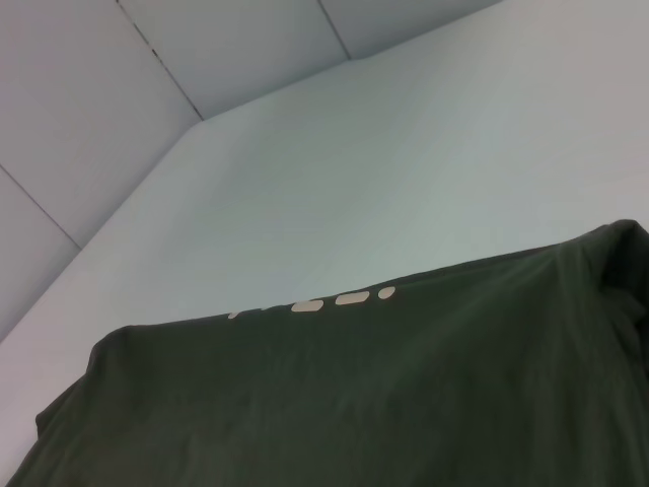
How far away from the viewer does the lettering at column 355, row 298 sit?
50.7 centimeters
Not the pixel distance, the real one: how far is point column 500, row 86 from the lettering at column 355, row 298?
31.3 centimeters
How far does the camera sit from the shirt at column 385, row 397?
40.3 centimeters
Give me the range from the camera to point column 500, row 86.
66.6 centimeters
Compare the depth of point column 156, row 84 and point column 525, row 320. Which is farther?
Point column 156, row 84
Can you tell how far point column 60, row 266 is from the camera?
101.1 centimeters
